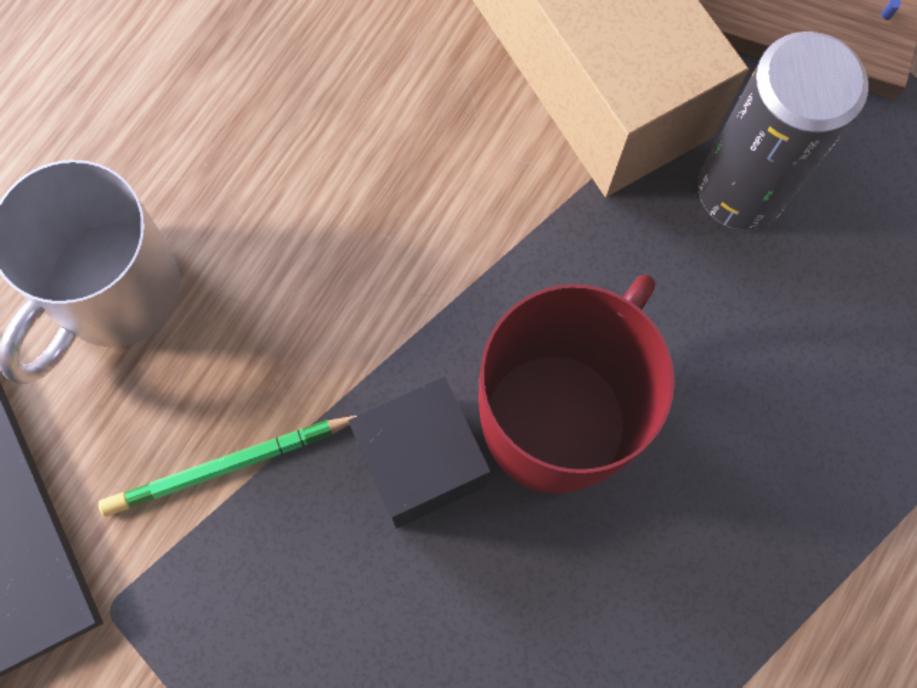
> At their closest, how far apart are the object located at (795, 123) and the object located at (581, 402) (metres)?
0.08 m
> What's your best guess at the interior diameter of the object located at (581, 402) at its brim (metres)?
0.09 m
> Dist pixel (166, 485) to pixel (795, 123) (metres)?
0.37 m
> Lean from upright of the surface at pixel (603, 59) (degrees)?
90°
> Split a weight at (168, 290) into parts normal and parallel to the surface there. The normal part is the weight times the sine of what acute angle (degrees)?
2°
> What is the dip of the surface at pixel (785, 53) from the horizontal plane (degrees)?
1°
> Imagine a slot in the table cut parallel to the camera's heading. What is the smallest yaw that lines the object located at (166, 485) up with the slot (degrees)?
67°
